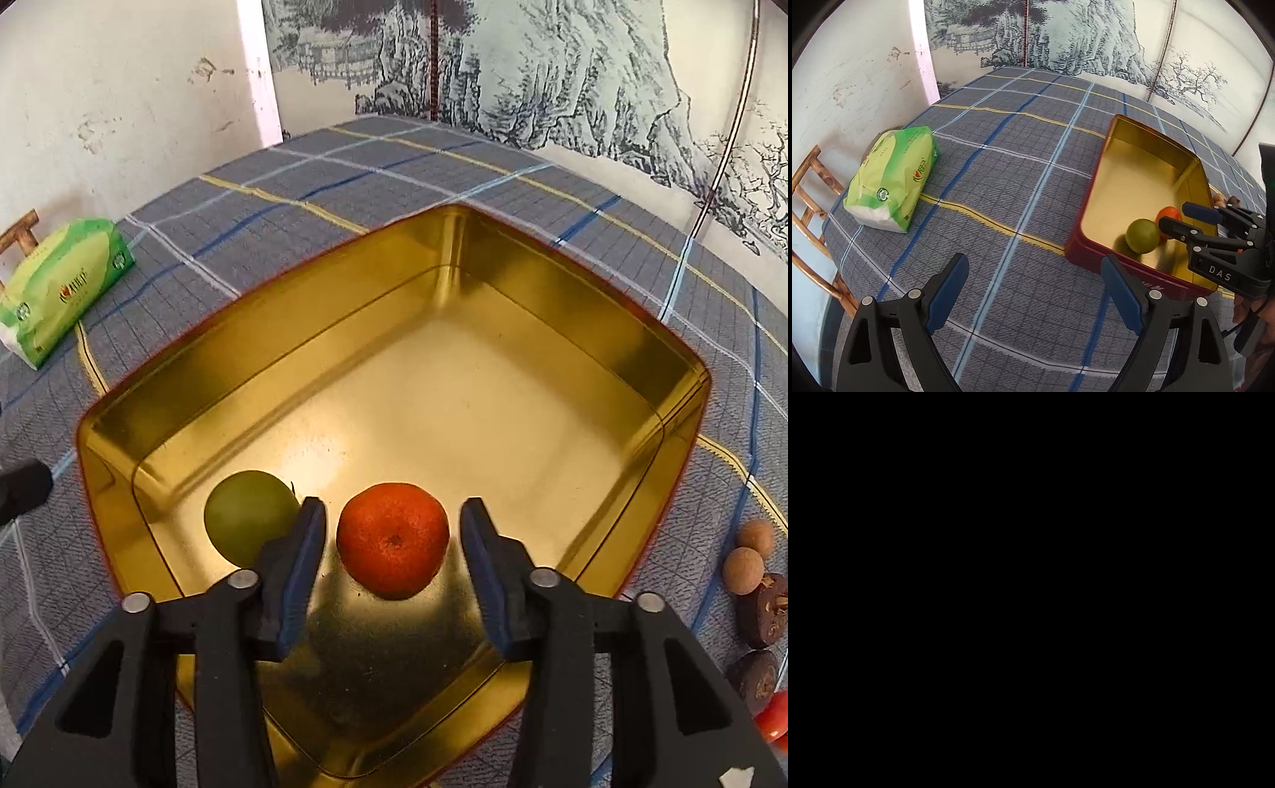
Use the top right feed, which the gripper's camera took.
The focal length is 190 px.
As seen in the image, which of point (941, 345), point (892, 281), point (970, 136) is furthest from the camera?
point (970, 136)

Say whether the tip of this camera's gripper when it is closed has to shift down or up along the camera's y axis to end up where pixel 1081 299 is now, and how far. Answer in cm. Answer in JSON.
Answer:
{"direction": "down", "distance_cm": 5.3}

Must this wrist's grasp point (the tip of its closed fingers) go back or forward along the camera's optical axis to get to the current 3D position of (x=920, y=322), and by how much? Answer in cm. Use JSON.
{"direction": "back", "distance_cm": 8.1}

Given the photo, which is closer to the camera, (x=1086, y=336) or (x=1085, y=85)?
(x=1086, y=336)

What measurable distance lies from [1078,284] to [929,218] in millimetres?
173

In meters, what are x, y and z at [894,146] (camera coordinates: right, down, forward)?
(-0.168, -0.070, 0.168)

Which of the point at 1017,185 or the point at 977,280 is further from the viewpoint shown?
the point at 1017,185

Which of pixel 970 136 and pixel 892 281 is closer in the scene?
pixel 892 281

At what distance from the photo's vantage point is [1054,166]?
0.240 meters

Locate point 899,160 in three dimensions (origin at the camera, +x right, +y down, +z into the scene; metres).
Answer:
(-0.151, -0.050, 0.164)

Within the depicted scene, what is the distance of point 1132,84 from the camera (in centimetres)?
50.7

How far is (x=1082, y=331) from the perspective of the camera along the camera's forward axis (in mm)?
133

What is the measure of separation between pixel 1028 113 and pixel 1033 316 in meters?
0.322

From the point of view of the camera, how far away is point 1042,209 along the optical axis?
20.4cm

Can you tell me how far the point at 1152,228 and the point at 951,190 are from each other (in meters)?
0.229

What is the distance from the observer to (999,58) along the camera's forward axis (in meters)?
0.569

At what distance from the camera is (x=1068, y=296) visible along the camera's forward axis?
0.152 metres

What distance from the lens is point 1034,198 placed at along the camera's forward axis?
211 millimetres

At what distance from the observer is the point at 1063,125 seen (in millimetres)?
303

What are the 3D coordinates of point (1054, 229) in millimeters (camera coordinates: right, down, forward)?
(21, 26, 191)

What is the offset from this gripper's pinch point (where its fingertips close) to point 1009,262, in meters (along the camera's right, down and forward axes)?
(-0.024, 0.021, 0.038)

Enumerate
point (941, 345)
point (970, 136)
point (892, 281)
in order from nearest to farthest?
point (941, 345), point (892, 281), point (970, 136)

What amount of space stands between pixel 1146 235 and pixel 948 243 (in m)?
0.197

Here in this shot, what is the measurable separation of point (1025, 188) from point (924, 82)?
3.223 feet

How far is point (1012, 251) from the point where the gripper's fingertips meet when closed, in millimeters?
51

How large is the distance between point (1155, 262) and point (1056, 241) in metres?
0.121

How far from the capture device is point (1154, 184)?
0.237 metres
